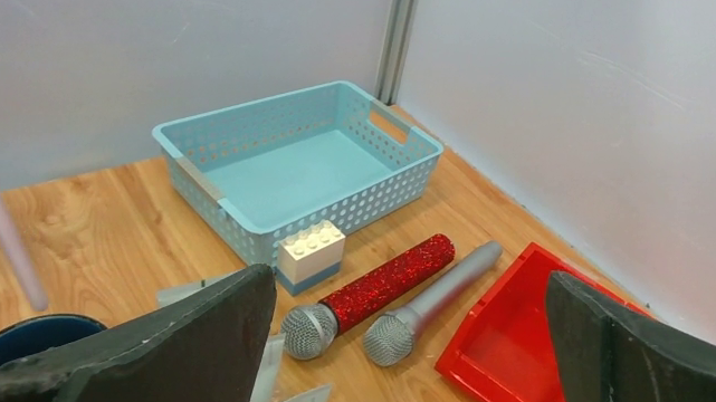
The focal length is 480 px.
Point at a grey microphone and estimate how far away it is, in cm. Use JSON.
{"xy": [435, 300], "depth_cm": 50.9}
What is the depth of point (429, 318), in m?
0.49
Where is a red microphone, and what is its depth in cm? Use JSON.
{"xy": [389, 280], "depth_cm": 51.3}
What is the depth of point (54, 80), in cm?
53.2
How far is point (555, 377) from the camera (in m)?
0.51
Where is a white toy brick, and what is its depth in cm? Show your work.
Location: (312, 250)
Edge pixels: (300, 231), (321, 272)
Apparent size = sqrt((321 - 300)^2 + (272 - 231)^2) = 46 px
Real size ≈ 5.1 cm
Depth = focal length * real size / apparent size = 480 * 5.1 / 46 = 53.2 cm
